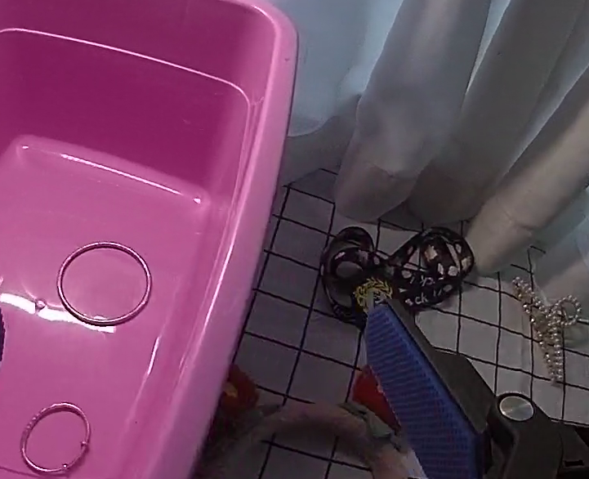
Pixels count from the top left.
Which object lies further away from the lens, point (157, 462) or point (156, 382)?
point (156, 382)
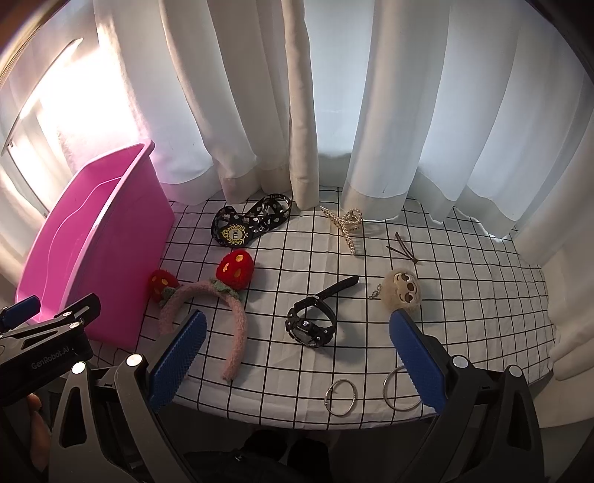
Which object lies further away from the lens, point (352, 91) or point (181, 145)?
point (181, 145)
